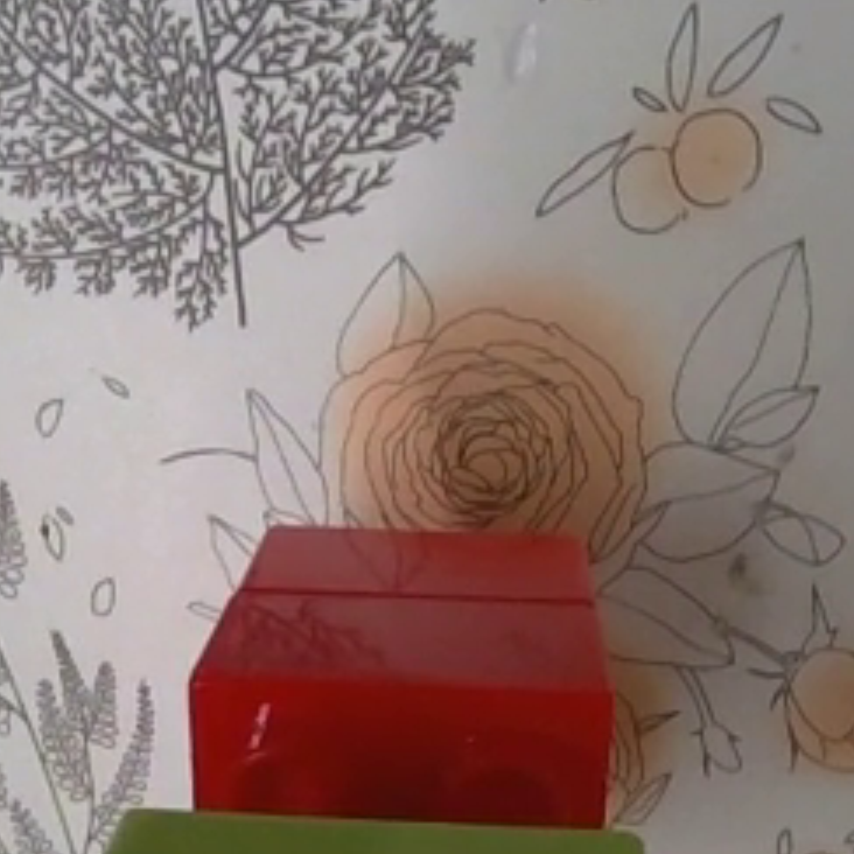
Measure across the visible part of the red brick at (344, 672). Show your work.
Actual size ≈ 3.2 cm
Edge pixels: (198, 667), (607, 683)
Size in the image = √((607 − 198)² + (683 − 667)²) = 409 px
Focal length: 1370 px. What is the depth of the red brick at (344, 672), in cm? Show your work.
Distance = focal length × actual size / size in the image = 1370 × 3.2 / 409 = 10.7 cm
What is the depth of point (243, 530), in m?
0.177
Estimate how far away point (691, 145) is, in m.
0.155
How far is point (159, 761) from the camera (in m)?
0.192
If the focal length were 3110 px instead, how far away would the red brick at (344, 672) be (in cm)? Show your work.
Distance = focal length × actual size / size in the image = 3110 × 3.2 / 409 = 24.3 cm
